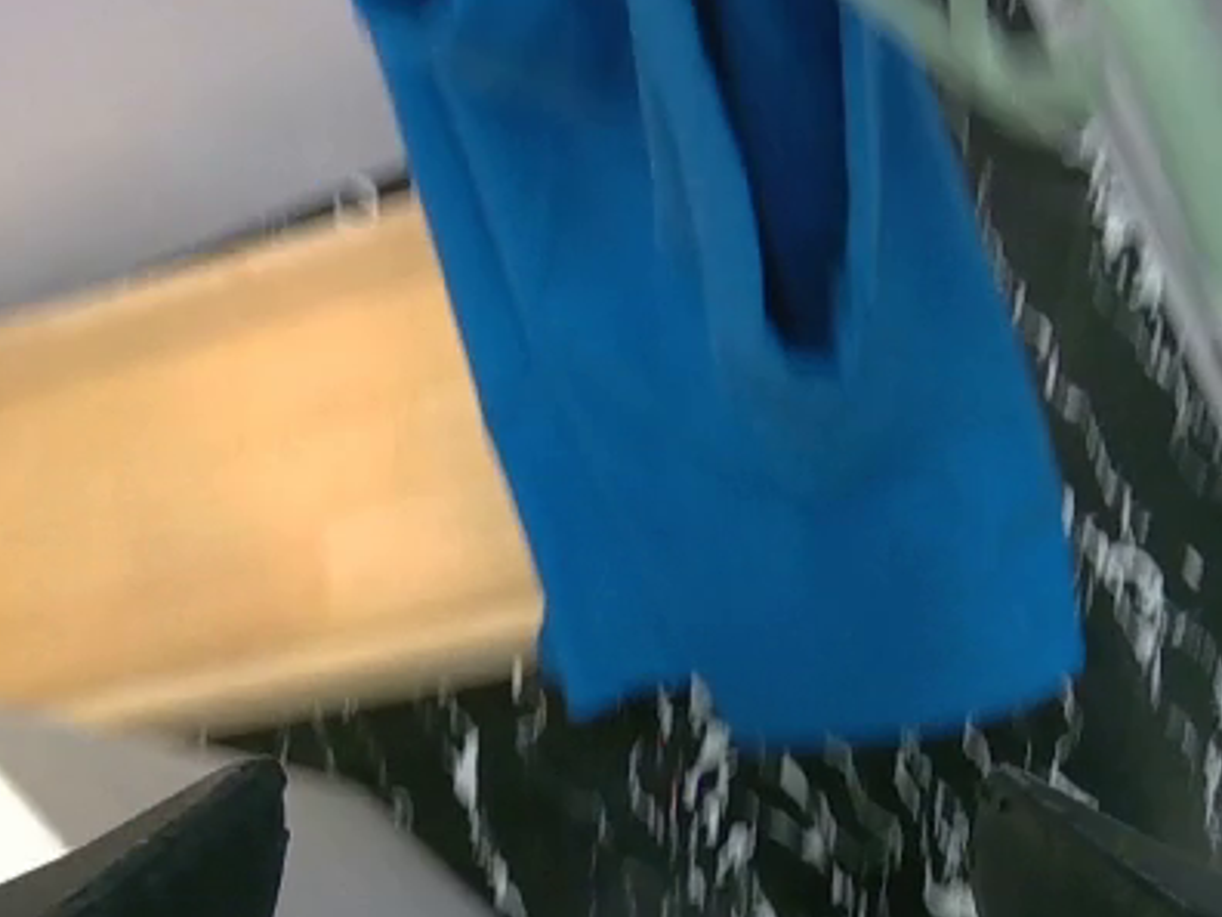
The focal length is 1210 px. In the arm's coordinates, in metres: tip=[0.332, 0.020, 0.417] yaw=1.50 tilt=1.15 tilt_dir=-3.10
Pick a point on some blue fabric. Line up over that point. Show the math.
Blue fabric: pixel (763, 529)
Going straight down, the gripper lands at: (855, 912)
Offset right in the image: about -0.023 m
Offset up in the image: about 0.150 m
Image right, in the arm's axes = (cos(yaw), sin(yaw)) = (cos(1.50), sin(1.50)) = (0.071, 0.997)
Image up, in the arm's axes = (-sin(yaw), cos(yaw)) = (-0.997, 0.071)
Move = offset right * image right + offset up * image up = -0.023 * (0.071, 0.997) + 0.150 * (-0.997, 0.071) = (-0.151, -0.012) m
Target = tip + move = (0.332, 0.020) + (-0.151, -0.012) = (0.181, 0.008) m
Length of the move = sqrt((-0.151)^2 + (-0.012)^2) = 0.151 m
Already lined up (within 0.02 m)? 0.151 >= 0.02, so no
